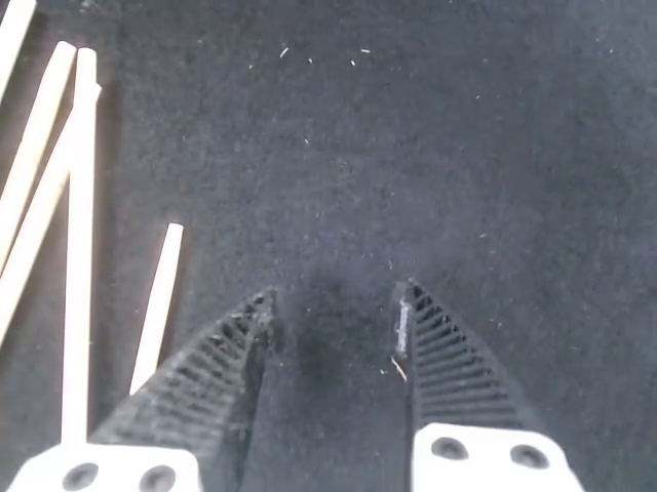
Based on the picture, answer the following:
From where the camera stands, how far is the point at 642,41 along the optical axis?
0.163 meters

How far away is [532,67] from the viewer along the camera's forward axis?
157 mm

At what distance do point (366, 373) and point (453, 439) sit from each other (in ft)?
0.210

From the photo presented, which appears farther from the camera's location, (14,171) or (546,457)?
(14,171)

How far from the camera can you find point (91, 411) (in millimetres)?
131

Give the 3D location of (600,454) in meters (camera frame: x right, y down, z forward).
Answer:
(0.083, 0.066, 0.148)

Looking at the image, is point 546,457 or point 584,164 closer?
point 546,457

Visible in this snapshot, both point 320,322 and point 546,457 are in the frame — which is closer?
point 546,457

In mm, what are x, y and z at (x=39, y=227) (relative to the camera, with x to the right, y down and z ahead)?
(-84, -5, 129)

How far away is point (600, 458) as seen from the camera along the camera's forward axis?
147 millimetres

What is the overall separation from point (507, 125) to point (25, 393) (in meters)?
0.167

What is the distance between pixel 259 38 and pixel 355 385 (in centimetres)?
11.2

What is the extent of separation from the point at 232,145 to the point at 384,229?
0.054 m

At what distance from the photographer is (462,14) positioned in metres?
0.155

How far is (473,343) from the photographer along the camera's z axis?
0.105 metres

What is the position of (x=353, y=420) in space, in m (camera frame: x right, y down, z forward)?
(0.004, 0.052, 0.139)

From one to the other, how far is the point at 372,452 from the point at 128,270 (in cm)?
9.0

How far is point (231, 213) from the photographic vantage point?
0.141 m

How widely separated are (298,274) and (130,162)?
2.36 inches

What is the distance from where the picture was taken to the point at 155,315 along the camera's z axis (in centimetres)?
13.3

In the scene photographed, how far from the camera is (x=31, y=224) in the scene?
0.129m
